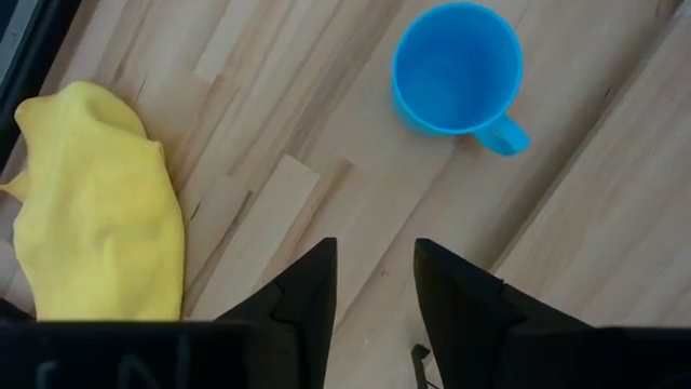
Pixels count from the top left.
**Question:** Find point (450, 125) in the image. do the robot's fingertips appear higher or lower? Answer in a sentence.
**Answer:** The robot's fingertips are lower in the image.

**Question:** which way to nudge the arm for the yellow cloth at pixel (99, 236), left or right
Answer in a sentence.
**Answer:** The lateral correction needed for the yellow cloth at pixel (99, 236) is to the left.

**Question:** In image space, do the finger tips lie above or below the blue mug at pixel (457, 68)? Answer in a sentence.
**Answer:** In the frame, the finger tips are below the blue mug at pixel (457, 68).

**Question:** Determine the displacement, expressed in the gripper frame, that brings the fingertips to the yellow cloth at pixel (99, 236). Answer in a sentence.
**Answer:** The hand-frame displacement from the fingertips to the yellow cloth at pixel (99, 236) is 25.2 cm left, 9.5 cm down and 20.6 cm forward.

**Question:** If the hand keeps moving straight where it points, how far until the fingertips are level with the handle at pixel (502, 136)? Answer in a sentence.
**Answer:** Depth-wise, along the approach, the handle at pixel (502, 136) lies in front of the fingers by 15.3 cm.

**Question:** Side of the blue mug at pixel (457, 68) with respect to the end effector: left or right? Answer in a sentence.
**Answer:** To center on the blue mug at pixel (457, 68), the arm must translate right.

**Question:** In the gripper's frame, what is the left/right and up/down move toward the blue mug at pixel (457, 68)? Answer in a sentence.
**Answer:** The sideways and vertical offset from the gripper's axis to the blue mug at pixel (457, 68) is 8.7 cm right and 5.7 cm up.

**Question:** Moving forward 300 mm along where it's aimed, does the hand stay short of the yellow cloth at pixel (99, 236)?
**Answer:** nope

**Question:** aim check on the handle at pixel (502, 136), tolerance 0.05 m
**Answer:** nope

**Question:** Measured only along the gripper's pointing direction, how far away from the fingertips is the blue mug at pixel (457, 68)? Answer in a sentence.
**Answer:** Along the tool axis, the blue mug at pixel (457, 68) sits beyond the tool tip by 23.6 cm.

